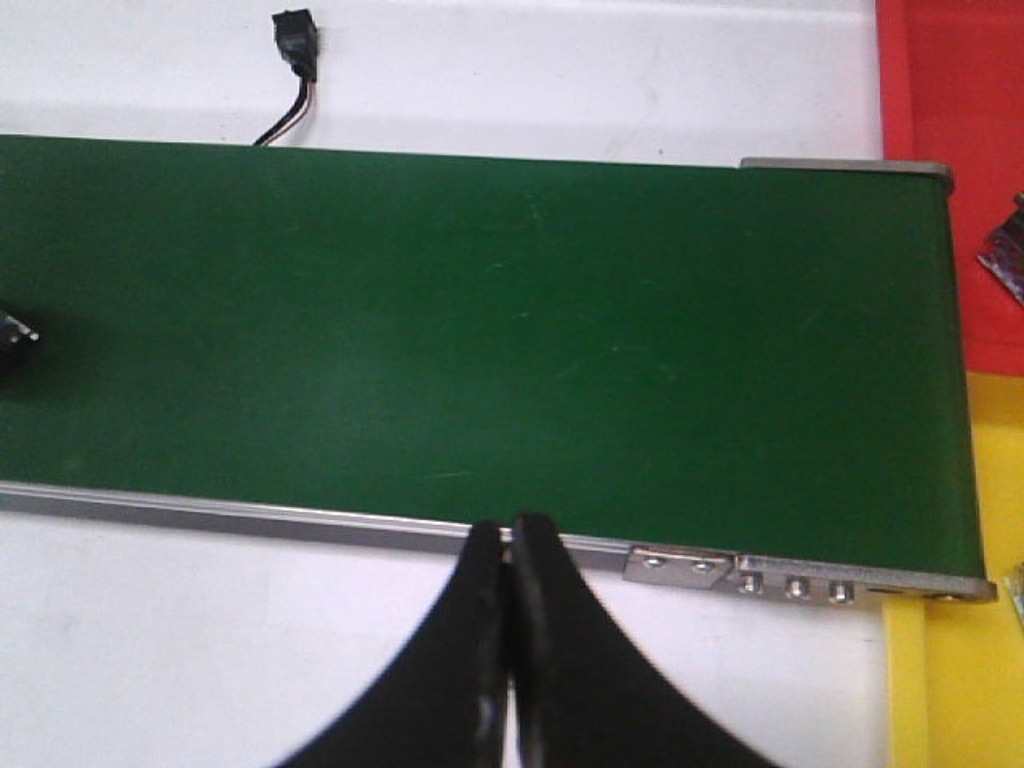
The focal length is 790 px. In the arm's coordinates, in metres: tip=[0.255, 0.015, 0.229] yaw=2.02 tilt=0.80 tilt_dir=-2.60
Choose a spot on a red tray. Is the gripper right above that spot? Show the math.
Red tray: pixel (951, 52)
Spot straight below the gripper: (570, 665)
Offset right in the image ≈ 0.204 m
Offset up in the image ≈ 0.295 m
Image right, in the arm's axes = (cos(yaw), sin(yaw)) = (cos(2.02), sin(2.02)) = (-0.434, 0.901)
Image up, in the arm's axes = (-sin(yaw), cos(yaw)) = (-0.901, -0.434)
Move = offset right × image right + offset up × image up = 0.204 × (-0.434, 0.901) + 0.295 × (-0.901, -0.434) = (-0.354, 0.056) m
New position = tip + move = (0.255, 0.015) + (-0.354, 0.056) = (-0.099, 0.071) m
Distance to move = √((-0.354)² + 0.056²) = 0.358 m
Lined up (within 0.02 m)? 0.358 ≥ 0.02, so no
